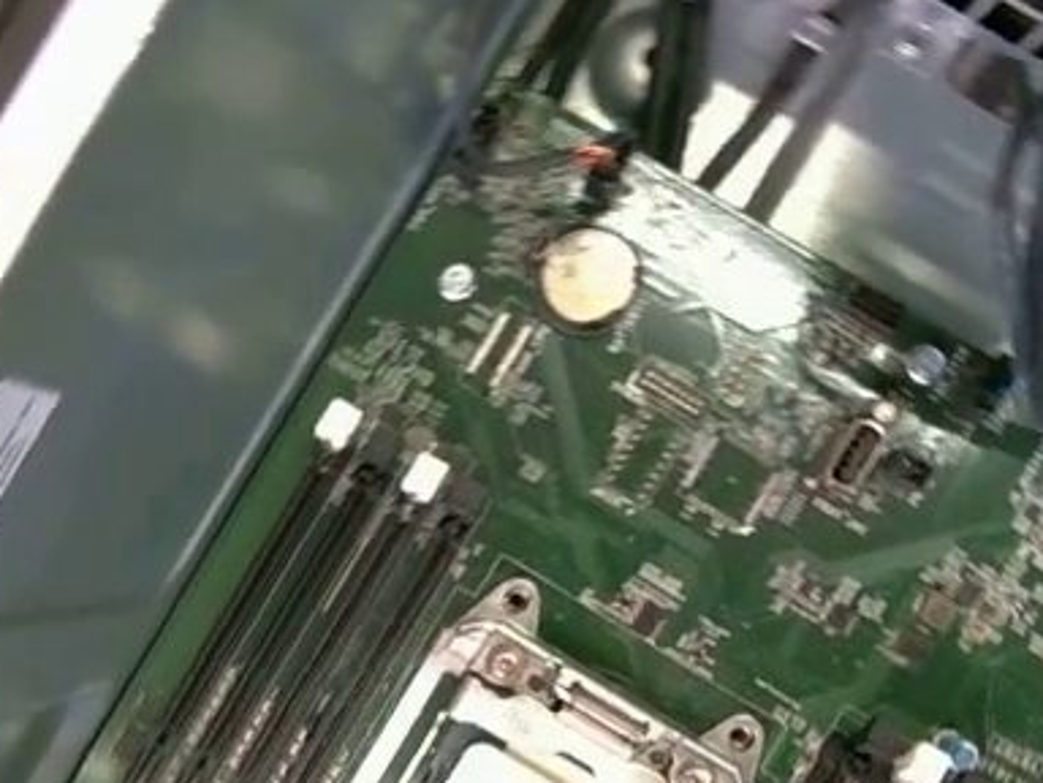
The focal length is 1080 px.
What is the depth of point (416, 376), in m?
0.233
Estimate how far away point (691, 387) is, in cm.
23.0
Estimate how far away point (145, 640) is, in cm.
23.3
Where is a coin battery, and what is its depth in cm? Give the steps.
Position in the image: (588, 275)
Endpoints: (589, 229), (589, 327)
Apparent span = 327 - 229 = 98 px
Real span ≈ 2.0 cm
Distance from the camera = focal length * real span / apparent span = 1080 * 2.0 / 98 = 22.0 cm
